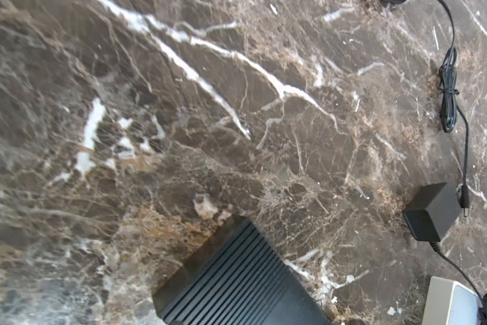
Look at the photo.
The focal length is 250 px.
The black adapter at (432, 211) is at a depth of 229 mm.
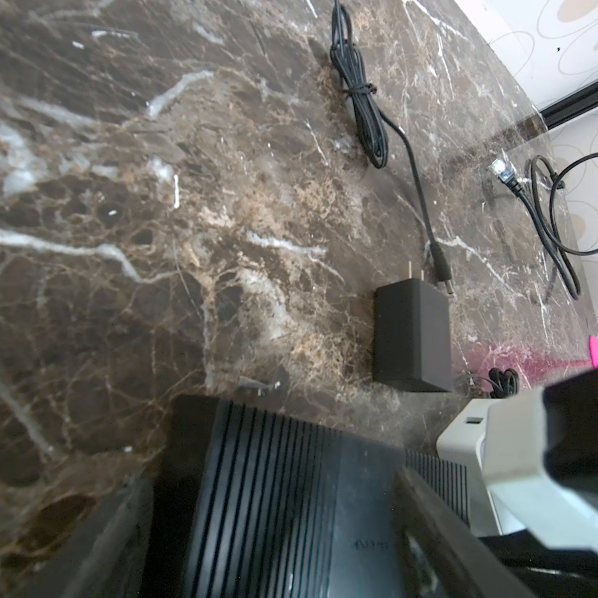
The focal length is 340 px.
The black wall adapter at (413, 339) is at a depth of 159 mm.
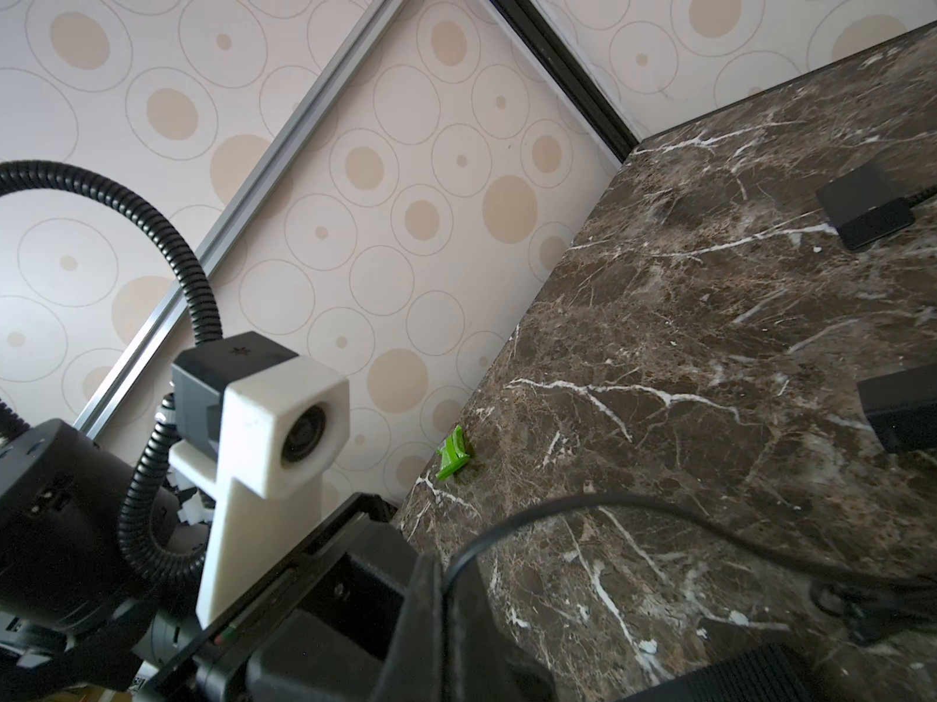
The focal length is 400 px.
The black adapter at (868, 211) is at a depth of 268 mm.
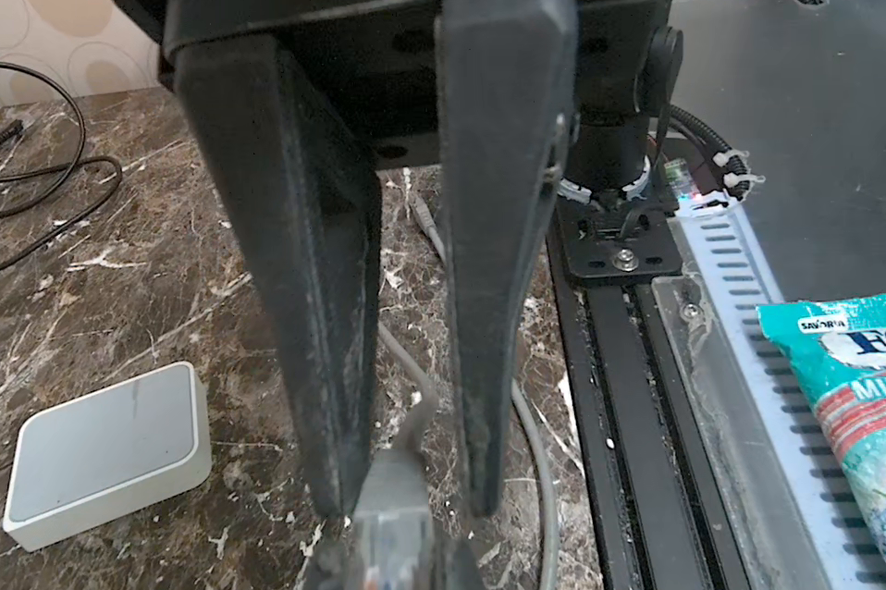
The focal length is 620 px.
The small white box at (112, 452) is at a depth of 342 mm.
